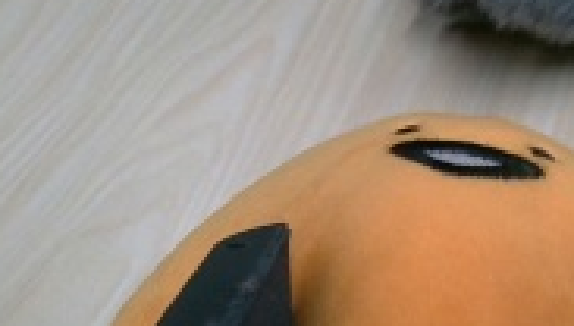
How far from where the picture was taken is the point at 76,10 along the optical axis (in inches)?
13.75

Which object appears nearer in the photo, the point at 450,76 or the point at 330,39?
the point at 450,76

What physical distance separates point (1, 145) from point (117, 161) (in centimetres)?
4.9

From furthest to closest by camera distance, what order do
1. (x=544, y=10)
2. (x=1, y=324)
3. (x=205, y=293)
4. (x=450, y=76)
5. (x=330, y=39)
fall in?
(x=330, y=39) → (x=450, y=76) → (x=544, y=10) → (x=1, y=324) → (x=205, y=293)

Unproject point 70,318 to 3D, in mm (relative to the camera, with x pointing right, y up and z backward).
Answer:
(-68, -50, -228)

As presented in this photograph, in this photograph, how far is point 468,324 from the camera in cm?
8.8

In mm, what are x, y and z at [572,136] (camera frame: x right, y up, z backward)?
(110, 11, -251)

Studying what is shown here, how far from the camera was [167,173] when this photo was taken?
0.27 metres

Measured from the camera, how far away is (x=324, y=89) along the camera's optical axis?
28.8cm

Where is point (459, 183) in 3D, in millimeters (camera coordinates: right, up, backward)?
(29, -3, -113)

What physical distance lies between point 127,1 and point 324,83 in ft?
0.38

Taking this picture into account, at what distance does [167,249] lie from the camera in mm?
242

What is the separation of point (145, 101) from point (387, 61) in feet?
0.33

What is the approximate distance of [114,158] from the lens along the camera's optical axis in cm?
27.6

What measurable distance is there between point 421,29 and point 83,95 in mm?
147

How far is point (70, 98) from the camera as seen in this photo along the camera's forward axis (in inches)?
12.00

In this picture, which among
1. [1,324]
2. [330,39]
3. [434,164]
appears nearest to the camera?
[434,164]

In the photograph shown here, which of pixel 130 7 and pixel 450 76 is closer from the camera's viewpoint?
pixel 450 76

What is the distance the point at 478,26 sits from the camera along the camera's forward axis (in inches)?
11.97

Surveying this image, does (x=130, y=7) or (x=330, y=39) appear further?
(x=130, y=7)

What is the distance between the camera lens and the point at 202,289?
82 millimetres

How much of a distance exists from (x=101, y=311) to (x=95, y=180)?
5.9 centimetres
